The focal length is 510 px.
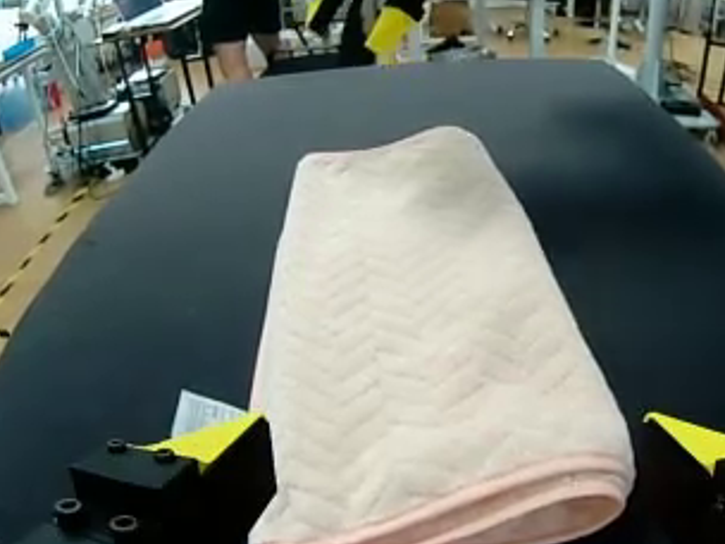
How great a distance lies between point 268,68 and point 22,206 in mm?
1595

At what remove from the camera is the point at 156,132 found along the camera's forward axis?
7.726 feet

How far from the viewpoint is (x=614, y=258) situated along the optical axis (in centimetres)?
34.5

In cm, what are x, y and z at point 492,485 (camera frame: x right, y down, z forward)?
(4.9, 8.7, 18.7)

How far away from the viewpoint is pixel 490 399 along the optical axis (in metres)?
0.224

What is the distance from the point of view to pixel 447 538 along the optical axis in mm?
187

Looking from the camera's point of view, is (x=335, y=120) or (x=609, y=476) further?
(x=335, y=120)

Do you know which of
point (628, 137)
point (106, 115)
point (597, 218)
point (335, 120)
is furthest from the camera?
point (106, 115)

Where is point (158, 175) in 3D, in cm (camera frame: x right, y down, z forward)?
(-24.3, -10.7, 55.5)

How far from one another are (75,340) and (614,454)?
0.371 metres

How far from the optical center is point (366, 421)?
0.761 feet

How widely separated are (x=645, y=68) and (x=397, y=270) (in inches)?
90.01

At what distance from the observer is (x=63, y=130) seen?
2387mm

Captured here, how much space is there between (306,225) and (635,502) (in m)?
0.282

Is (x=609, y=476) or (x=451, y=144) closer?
(x=609, y=476)

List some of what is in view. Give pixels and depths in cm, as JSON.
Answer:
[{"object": "towel", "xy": [432, 306], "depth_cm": 28.2}]

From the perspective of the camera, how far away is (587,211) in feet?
1.298

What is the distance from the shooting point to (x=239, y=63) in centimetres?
194.8
